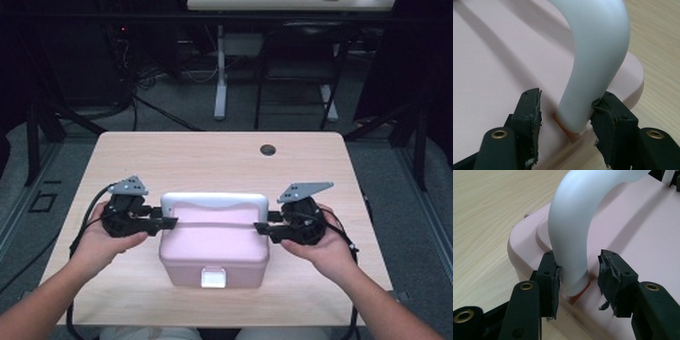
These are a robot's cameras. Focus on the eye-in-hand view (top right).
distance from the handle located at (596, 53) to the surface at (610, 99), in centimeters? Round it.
3

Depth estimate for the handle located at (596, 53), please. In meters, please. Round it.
0.07

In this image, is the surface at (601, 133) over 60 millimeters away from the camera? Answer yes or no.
Yes

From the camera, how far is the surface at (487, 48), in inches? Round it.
6

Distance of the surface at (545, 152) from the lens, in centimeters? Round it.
9

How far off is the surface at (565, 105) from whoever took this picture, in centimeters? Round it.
9

